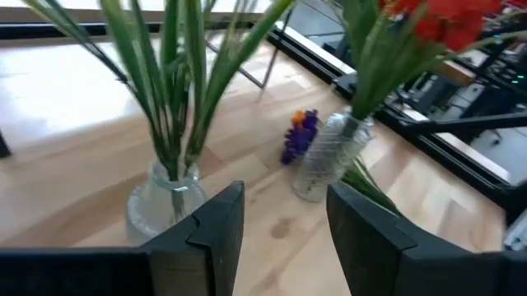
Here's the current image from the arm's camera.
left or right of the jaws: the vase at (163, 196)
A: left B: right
A: left
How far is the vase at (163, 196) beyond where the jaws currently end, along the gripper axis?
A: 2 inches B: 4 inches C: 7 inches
A: 2 inches
